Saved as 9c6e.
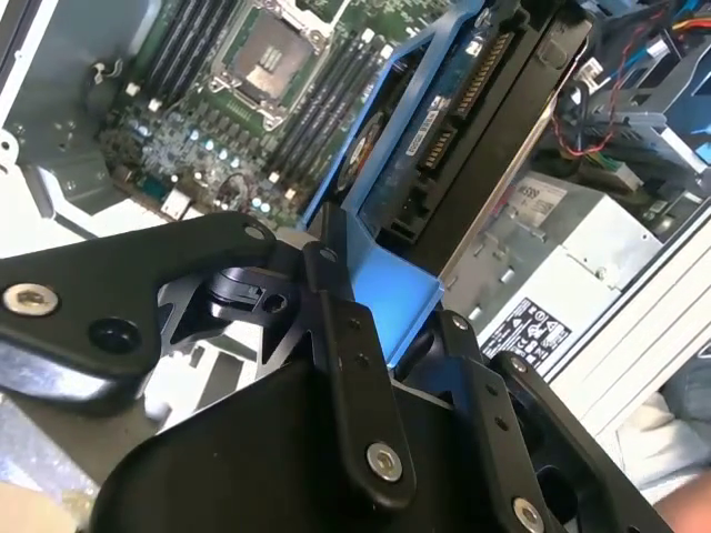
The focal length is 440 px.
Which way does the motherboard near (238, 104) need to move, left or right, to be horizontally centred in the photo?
Right
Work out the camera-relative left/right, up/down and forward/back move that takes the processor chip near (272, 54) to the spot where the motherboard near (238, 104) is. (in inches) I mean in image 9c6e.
1.3 inches to the left, 1.5 inches down, 0.5 inches forward
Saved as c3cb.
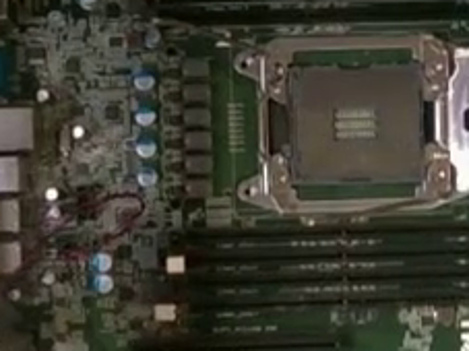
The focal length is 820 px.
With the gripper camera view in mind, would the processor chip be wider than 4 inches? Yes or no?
No
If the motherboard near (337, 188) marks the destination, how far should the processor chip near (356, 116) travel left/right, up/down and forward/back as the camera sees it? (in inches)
0.3 inches to the left, 1.2 inches down, 0.1 inches forward
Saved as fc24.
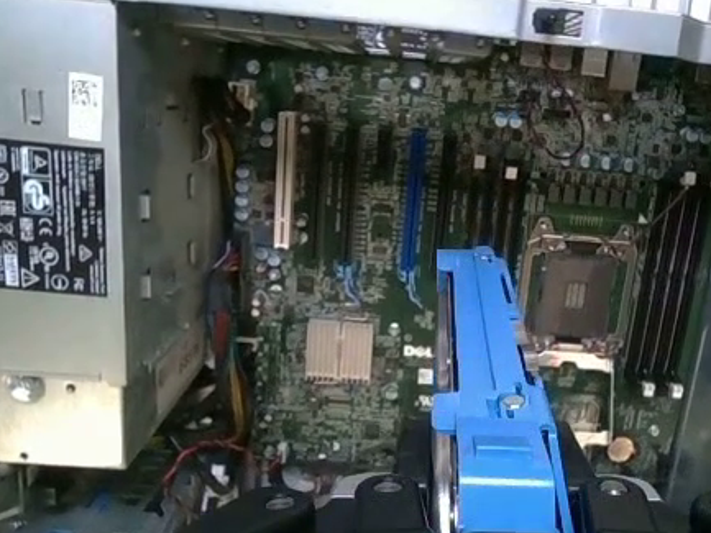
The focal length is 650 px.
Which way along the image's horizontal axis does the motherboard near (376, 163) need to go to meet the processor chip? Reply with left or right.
Right
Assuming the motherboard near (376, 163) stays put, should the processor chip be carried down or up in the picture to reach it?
Up
